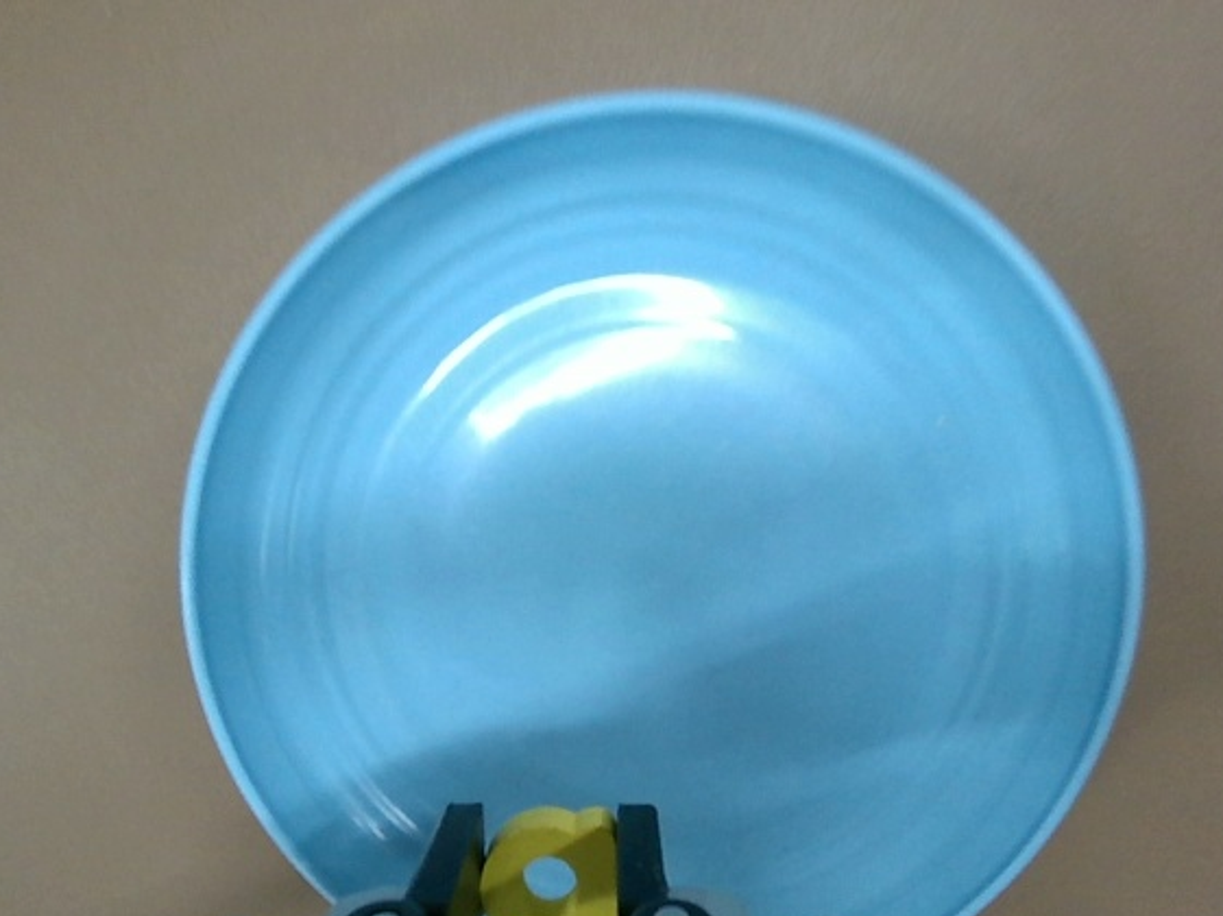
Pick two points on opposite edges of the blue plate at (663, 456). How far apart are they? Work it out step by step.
Physical span ≈ 19.2 cm
Edges: (194, 461), (1142, 560)
Span in pixels = √((1142 - 194)² + (560 - 461)²) = 953 px
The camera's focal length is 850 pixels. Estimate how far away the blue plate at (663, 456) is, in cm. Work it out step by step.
Distance = focal length × physical span / span in pixels = 850 × 19.2 / 953 = 17.1 cm
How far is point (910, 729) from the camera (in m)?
0.196
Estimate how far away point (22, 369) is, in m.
0.192
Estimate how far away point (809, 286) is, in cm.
18.0
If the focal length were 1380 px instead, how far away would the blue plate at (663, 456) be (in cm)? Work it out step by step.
Distance = focal length × physical span / span in pixels = 1380 × 19.2 / 953 = 27.8 cm
